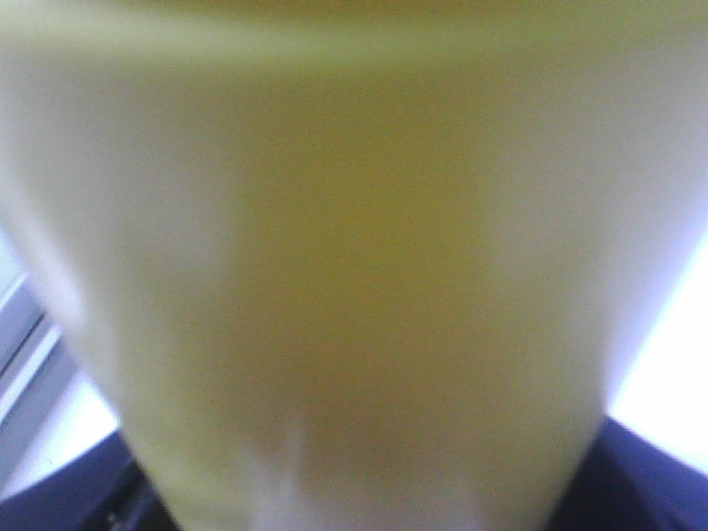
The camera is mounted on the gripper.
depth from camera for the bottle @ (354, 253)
I'd say 0.055 metres.
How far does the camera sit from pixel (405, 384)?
I'd say 0.060 metres.
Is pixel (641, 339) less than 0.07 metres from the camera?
no
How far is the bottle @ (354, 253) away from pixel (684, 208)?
That's roughly 0.077 metres.
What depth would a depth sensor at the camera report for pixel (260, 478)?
It's roughly 0.065 metres from the lens.
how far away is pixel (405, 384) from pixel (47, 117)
Roughly 0.049 metres.
